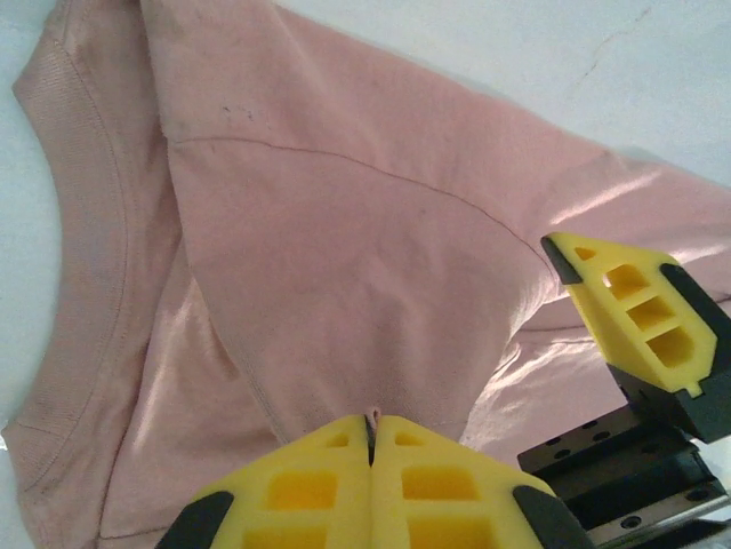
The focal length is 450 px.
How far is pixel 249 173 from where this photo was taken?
0.20 meters

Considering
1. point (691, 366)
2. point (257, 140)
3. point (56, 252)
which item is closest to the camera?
point (691, 366)

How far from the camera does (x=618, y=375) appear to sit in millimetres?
170

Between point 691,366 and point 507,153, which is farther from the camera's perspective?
point 507,153

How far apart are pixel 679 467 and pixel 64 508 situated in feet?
0.77

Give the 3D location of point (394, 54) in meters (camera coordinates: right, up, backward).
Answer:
(0.014, 0.111, -0.227)

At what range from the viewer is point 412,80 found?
0.767 feet

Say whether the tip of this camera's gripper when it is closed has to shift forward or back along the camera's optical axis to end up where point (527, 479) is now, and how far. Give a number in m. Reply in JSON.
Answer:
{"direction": "back", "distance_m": 0.027}

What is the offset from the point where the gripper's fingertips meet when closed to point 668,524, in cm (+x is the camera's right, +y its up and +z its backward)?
(8.4, -3.6, -3.2)

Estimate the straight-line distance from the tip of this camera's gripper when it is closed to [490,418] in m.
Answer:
0.23

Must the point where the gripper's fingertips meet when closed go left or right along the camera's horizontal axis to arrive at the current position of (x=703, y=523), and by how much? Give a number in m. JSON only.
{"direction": "right", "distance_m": 0.093}

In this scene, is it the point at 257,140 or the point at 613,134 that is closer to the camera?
the point at 257,140

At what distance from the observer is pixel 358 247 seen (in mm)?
233

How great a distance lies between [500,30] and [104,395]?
0.28 metres

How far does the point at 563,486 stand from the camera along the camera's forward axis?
0.16m

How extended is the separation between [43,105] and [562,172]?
0.28 metres

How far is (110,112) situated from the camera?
17.7 cm

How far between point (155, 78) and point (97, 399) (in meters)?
0.13

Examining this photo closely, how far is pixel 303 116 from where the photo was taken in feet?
0.69

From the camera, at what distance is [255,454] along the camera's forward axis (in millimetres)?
221

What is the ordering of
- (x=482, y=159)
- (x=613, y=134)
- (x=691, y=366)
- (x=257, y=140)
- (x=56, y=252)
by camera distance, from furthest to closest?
(x=613, y=134)
(x=482, y=159)
(x=257, y=140)
(x=56, y=252)
(x=691, y=366)

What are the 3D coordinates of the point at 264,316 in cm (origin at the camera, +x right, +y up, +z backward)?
(-4.7, -2.0, -20.9)

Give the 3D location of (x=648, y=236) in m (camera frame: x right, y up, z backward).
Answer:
(0.218, 0.029, -0.344)

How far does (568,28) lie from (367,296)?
0.21m

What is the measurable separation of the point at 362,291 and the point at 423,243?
45 millimetres

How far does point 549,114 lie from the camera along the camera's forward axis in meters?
0.28
